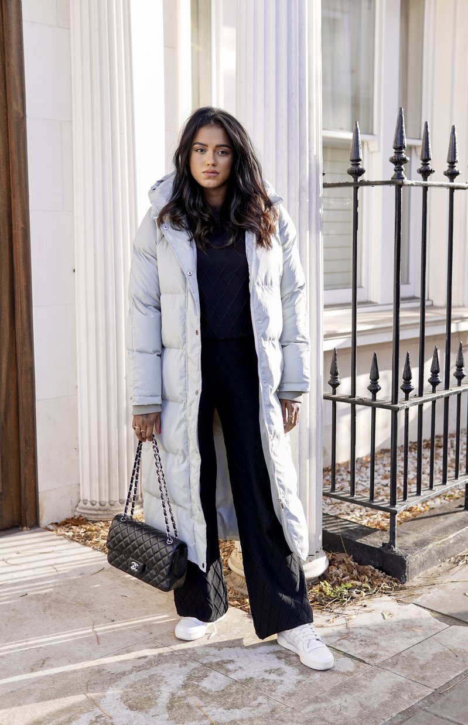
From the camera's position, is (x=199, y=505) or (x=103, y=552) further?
(x=103, y=552)

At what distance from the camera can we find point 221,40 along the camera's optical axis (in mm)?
5230

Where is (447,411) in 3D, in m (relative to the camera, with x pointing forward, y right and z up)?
(4.52, 1.21, -0.28)

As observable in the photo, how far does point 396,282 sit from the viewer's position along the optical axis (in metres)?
3.76

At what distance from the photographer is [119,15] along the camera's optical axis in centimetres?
436

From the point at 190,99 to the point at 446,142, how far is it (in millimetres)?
2749

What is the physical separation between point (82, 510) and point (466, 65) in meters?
4.81

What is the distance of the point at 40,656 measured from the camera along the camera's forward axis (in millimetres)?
3107

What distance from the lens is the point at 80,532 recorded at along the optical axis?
4469 mm

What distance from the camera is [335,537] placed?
13.3 feet

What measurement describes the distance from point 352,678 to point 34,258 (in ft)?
8.86

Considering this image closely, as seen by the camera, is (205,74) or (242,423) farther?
(205,74)

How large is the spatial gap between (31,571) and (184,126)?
2291 mm

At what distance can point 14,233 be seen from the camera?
429cm

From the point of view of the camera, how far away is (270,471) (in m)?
3.09

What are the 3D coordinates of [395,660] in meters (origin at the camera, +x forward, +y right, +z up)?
(3.05, 0.62, -1.15)

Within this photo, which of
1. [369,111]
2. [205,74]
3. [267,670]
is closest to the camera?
[267,670]

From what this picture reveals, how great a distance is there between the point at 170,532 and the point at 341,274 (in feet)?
11.9

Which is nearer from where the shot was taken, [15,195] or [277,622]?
[277,622]

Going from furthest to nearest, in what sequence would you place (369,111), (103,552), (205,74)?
(369,111) > (205,74) > (103,552)

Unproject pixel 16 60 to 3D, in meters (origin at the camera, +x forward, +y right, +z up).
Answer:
(4.17, -1.15, 1.59)

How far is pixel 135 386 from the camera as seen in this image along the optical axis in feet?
9.94

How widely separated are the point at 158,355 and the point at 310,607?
1.19 meters
